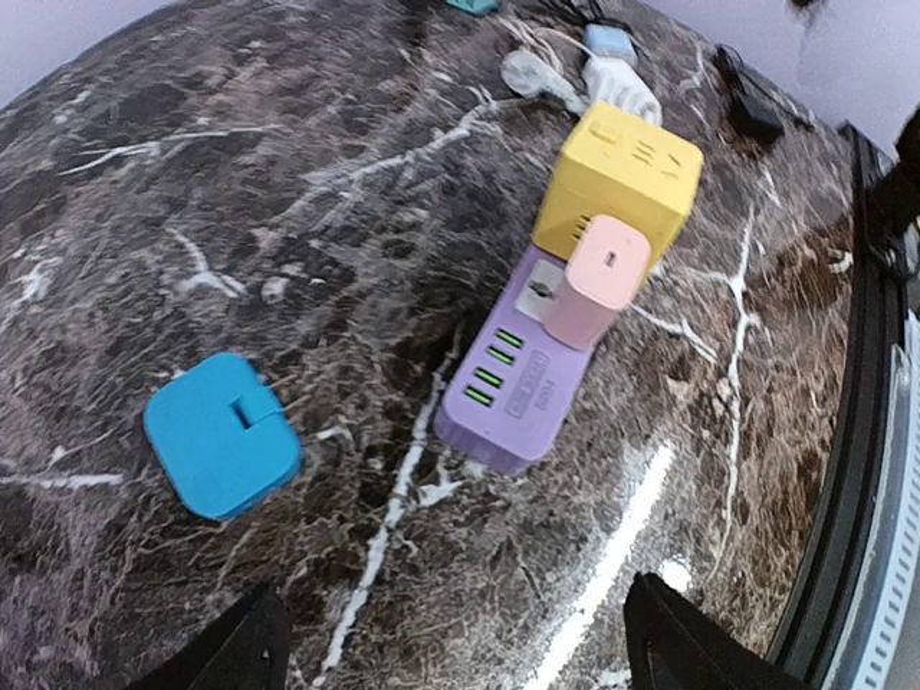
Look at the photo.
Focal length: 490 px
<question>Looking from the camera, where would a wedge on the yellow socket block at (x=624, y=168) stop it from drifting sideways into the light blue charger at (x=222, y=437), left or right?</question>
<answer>left</answer>
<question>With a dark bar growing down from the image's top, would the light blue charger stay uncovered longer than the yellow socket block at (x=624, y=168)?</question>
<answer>yes</answer>
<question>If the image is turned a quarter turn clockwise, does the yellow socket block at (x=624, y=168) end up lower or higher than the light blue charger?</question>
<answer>lower</answer>
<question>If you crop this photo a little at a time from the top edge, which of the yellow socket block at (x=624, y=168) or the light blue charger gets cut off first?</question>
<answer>the yellow socket block</answer>
